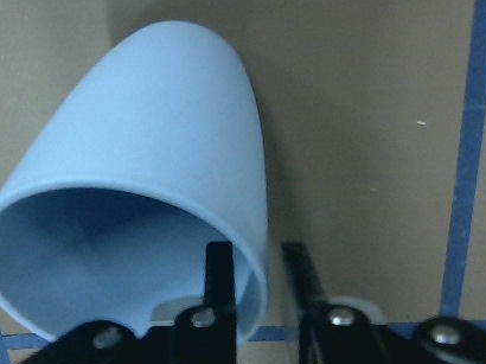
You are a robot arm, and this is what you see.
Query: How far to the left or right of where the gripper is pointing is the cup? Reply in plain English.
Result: The side-to-side move that centers the gripper on the cup is 1.2in to the left.
